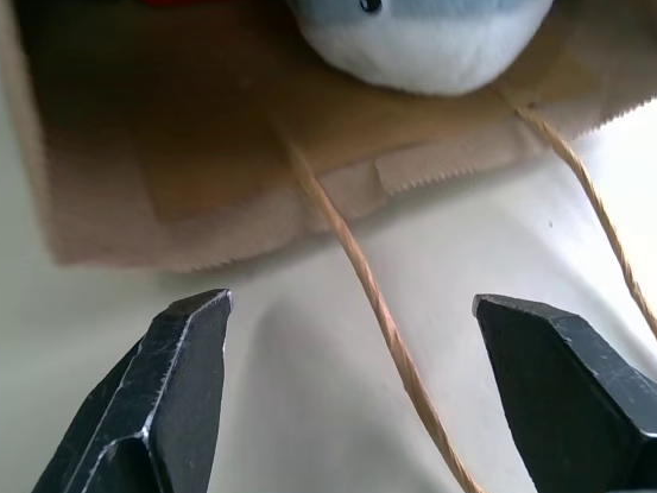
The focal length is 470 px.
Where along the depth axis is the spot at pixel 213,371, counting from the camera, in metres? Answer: 0.089 metres
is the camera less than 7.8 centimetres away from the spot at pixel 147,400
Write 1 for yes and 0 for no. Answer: 1
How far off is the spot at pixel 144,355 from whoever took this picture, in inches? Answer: 2.7 inches
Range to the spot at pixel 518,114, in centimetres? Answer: 15.8 centimetres
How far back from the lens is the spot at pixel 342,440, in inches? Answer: 4.3 inches
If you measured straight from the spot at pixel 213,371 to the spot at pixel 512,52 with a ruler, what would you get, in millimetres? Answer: 120 millimetres
